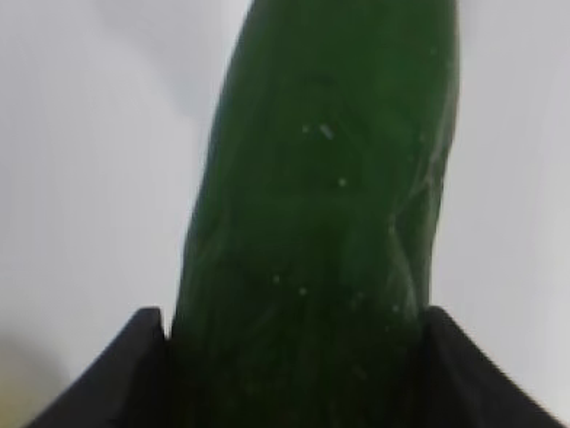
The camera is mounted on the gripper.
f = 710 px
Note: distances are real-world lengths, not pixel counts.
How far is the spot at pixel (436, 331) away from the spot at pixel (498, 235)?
About 3 in
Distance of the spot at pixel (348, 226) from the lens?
About 4 in
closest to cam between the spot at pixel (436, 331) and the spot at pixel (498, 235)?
The spot at pixel (436, 331)
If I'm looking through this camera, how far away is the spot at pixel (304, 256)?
About 4 in
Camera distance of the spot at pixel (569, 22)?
About 7 in
